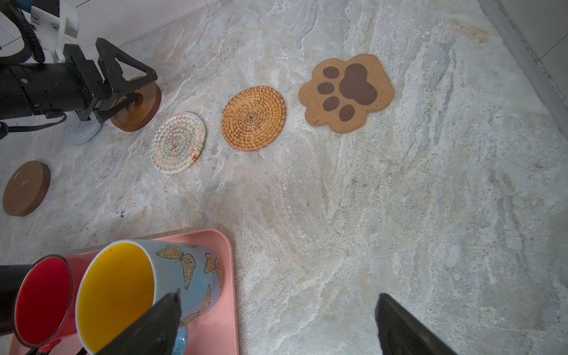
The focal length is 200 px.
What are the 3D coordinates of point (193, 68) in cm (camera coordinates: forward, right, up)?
(39.0, -17.5, 19.5)

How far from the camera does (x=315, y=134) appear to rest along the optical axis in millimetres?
296

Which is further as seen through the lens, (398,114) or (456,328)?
(398,114)

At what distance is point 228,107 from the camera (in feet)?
1.107

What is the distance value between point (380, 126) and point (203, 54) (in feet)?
1.138

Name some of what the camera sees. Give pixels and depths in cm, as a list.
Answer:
- grey-blue woven coaster [83,134]: 39.3 cm
- brown grooved disc [136,104]: 38.2 cm

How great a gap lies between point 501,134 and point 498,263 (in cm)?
13.6

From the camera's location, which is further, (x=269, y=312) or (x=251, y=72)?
(x=251, y=72)

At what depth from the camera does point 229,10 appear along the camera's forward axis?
41.9 centimetres

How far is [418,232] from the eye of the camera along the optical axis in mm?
233

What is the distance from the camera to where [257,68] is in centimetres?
35.7

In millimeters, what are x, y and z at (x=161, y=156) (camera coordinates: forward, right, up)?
(332, -209, 33)

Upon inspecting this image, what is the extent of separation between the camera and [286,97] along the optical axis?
326 mm

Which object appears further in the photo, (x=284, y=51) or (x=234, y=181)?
(x=284, y=51)

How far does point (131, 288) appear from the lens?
0.200 m

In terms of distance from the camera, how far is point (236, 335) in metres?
0.228

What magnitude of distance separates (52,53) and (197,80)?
19.0 centimetres

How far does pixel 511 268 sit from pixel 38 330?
51.8cm
